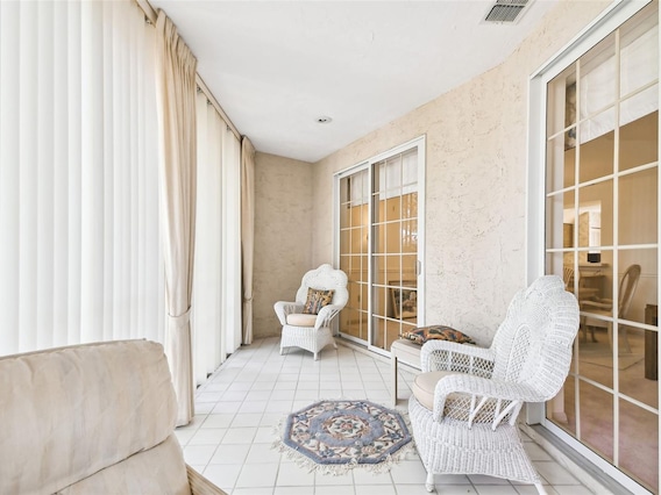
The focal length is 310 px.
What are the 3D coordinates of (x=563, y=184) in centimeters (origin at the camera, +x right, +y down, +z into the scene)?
(151, -41, 197)

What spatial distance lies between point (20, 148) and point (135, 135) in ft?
2.54

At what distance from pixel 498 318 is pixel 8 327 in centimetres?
276

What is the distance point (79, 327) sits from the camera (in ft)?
4.77

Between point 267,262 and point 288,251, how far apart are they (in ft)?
1.24

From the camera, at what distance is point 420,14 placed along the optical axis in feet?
6.38

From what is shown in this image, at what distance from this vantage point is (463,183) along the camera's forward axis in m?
2.74

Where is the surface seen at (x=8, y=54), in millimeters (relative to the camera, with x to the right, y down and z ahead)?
(-1176, -710, 1147)

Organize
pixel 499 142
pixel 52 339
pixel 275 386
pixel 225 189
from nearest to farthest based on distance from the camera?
pixel 52 339 < pixel 499 142 < pixel 275 386 < pixel 225 189

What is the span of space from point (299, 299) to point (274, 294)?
633mm

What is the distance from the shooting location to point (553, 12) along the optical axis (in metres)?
1.88

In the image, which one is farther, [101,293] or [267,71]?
[267,71]

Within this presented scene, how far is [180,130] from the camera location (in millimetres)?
2210

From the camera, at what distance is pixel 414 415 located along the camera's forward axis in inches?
68.4

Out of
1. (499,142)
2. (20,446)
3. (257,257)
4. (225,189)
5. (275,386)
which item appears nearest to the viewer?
(20,446)

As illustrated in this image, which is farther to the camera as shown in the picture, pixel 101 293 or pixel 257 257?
pixel 257 257

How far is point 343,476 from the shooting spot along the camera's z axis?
5.54 ft

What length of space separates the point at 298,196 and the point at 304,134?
1236 millimetres

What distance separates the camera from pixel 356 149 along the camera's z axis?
4.21 m

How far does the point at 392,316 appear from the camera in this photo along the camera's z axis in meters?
3.73

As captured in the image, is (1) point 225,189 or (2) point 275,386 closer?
(2) point 275,386

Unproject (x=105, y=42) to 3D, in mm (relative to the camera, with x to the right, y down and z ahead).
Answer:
(-1173, -1072, 1627)

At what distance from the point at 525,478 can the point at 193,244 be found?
8.13ft
